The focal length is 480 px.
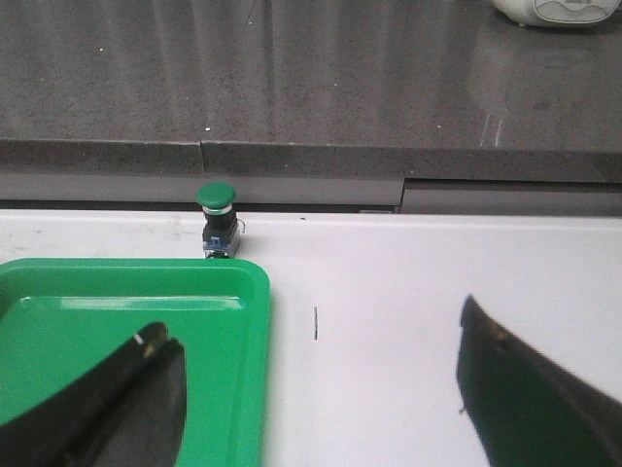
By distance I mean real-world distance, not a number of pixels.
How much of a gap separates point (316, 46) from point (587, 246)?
0.473m

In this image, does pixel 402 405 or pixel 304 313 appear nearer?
pixel 402 405

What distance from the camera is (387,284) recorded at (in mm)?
476

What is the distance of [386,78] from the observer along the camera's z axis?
65.6cm

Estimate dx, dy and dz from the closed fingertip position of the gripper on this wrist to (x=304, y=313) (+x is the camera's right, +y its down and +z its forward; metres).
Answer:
(-0.006, 0.053, 0.328)

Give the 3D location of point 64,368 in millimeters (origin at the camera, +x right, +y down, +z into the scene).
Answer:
(-197, 118, 391)

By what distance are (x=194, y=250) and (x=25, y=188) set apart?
0.219 metres

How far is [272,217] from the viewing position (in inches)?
22.05

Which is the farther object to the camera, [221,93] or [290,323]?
[221,93]

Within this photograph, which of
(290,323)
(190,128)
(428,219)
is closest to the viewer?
(290,323)

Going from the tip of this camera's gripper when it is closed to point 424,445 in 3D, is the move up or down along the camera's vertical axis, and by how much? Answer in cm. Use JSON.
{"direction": "down", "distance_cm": 12.9}

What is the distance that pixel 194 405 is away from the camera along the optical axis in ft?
1.204

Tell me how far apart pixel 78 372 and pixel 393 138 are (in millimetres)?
373

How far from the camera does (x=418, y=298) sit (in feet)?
1.516

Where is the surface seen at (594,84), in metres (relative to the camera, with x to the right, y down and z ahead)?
(0.387, -0.186, 0.652)

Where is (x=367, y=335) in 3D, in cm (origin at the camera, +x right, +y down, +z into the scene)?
(5.3, 10.0, 42.6)

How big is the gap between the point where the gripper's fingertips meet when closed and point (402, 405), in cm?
28.9

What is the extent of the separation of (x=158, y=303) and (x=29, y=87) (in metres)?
0.356

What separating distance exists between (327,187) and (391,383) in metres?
0.243

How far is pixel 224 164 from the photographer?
1.710 ft

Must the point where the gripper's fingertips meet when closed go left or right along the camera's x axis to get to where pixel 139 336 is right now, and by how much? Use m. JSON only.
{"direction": "left", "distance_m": 0.039}

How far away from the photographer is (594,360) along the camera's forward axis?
409mm

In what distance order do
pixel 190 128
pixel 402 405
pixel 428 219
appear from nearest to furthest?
pixel 402 405, pixel 190 128, pixel 428 219

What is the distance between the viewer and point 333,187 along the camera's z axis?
55.5cm

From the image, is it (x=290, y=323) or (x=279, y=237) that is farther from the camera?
(x=279, y=237)

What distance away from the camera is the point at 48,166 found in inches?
20.62

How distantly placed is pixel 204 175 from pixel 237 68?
8.31 inches
